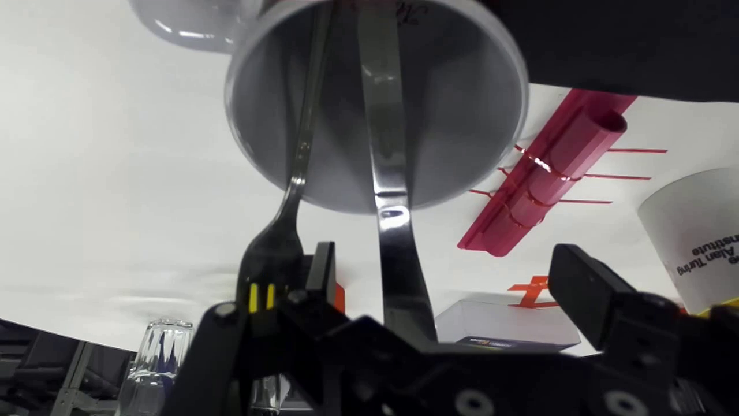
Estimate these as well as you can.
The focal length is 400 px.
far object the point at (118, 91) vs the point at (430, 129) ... the point at (118, 91)
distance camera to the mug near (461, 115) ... 0.14 m
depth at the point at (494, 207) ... 0.33 m
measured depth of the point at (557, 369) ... 0.08 m
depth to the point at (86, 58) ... 0.21 m
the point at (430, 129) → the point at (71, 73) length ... 0.20 m
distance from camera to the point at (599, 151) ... 0.24 m
